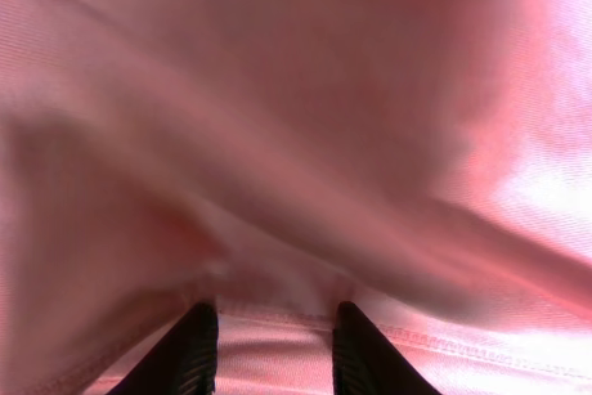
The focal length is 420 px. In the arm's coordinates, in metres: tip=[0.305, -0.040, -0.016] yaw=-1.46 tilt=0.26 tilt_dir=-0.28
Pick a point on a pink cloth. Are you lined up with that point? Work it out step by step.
Pink cloth: at (283, 129)
Spot straight below the gripper: (262, 324)
Gap right in the image ≈ 0.005 m
Gap up in the image ≈ 0.045 m
Image right, in the arm's axes = (cos(yaw), sin(yaw)) = (cos(-1.46), sin(-1.46)) = (0.111, -0.994)
Image up, in the arm's axes = (-sin(yaw), cos(yaw)) = (0.994, 0.111)
Move = gap right × image right + gap up × image up = 0.005 × (0.111, -0.994) + 0.045 × (0.994, 0.111) = (0.045, 0.000) m
New position = tip + move = (0.305, -0.040) + (0.045, 0.000) = (0.350, -0.040) m
Length of the move = √(0.045² + 0.000²) = 0.045 m
Lined up (within 0.02 m)? 0.045 ≥ 0.02, so no
